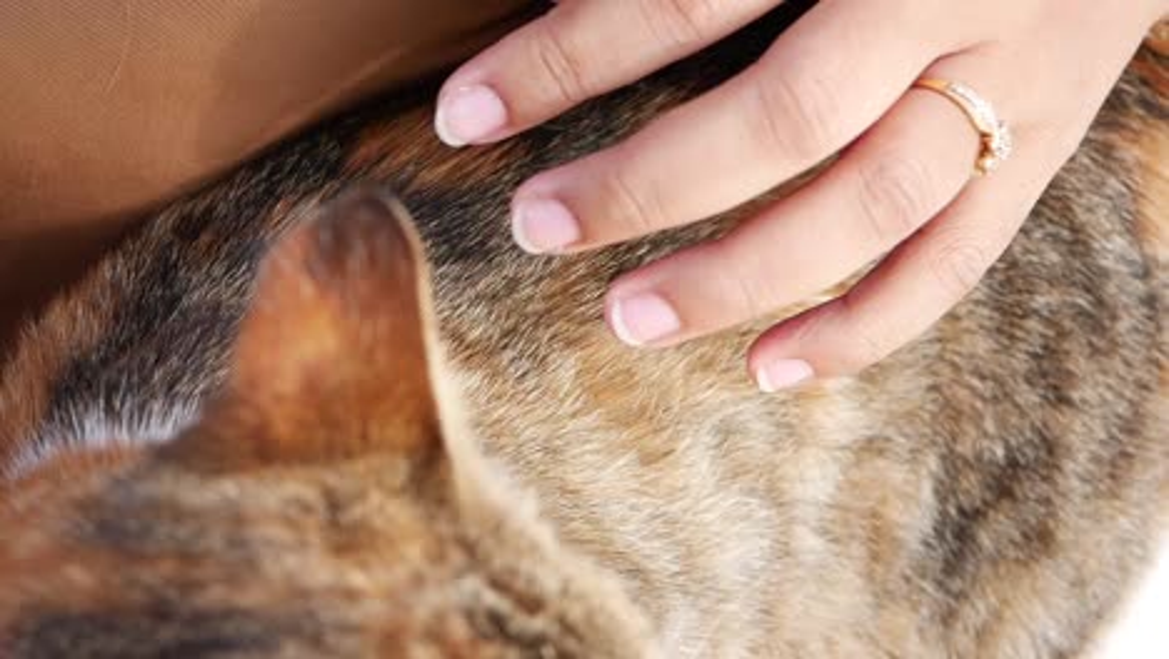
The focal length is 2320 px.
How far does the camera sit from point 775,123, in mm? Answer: about 377 mm
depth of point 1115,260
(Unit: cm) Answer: about 44.4 cm
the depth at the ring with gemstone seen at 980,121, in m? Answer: about 0.397 m
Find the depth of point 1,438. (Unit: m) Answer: about 0.402 m
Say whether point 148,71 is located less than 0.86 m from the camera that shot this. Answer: yep
